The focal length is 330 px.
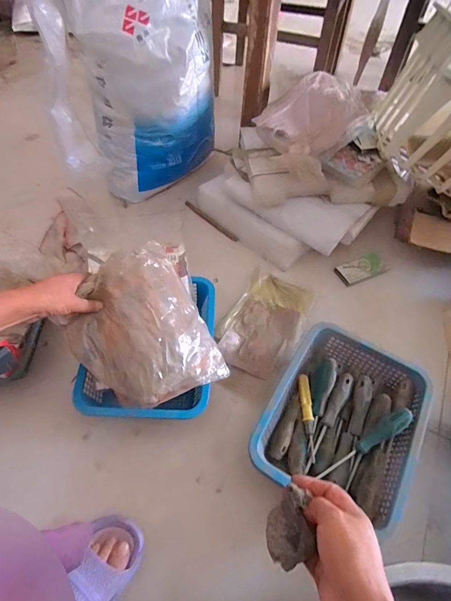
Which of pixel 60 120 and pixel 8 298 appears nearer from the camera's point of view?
pixel 8 298

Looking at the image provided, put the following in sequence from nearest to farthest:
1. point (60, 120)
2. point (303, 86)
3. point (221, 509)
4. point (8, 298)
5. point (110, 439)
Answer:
point (8, 298)
point (221, 509)
point (110, 439)
point (60, 120)
point (303, 86)

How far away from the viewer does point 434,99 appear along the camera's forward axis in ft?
1.91

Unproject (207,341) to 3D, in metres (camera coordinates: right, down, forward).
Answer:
(-0.030, 0.068, 0.552)

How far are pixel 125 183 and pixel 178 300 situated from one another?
492 mm

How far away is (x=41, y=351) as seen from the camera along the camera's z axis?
0.66 m

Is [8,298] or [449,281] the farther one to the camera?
[449,281]

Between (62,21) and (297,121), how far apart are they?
1.593 ft

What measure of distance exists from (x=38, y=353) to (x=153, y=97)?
57.9 cm

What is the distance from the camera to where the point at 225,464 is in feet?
1.78

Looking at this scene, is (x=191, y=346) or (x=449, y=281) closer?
(x=191, y=346)

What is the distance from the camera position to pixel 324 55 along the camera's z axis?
112.2cm

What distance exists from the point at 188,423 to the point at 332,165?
57.4 cm

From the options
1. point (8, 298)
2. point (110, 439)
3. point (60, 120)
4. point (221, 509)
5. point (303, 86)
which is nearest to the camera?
point (8, 298)

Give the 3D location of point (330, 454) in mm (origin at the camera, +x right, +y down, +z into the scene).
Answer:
(165, 243, 524)

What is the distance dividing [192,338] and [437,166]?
589mm

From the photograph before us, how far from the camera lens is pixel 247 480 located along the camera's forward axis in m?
0.53

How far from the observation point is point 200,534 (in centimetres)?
48.7

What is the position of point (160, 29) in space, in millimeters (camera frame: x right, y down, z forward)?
(-123, -509, 627)

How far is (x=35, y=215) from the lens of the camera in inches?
34.03

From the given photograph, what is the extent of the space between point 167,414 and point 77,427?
0.17 m

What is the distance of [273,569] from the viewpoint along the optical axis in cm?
46.2

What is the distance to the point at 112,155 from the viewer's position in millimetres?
832
